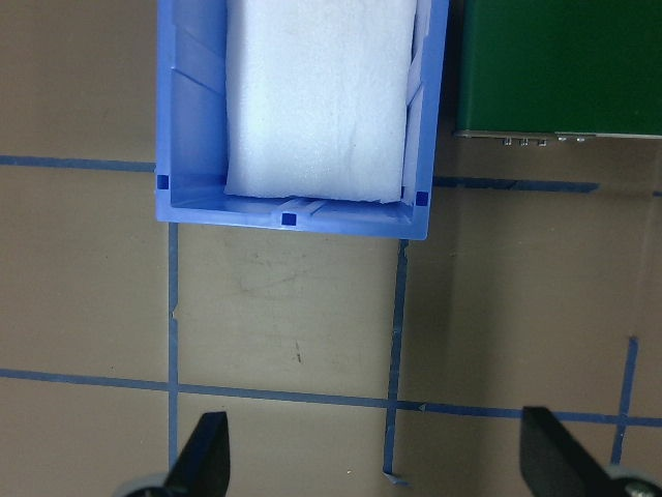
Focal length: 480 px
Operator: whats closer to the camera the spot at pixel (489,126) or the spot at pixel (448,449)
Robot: spot at pixel (489,126)
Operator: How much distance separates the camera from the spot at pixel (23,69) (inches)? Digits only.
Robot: 19.1
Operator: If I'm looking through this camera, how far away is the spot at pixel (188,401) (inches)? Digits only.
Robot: 20.8
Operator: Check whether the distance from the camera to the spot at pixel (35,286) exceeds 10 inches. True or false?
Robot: true
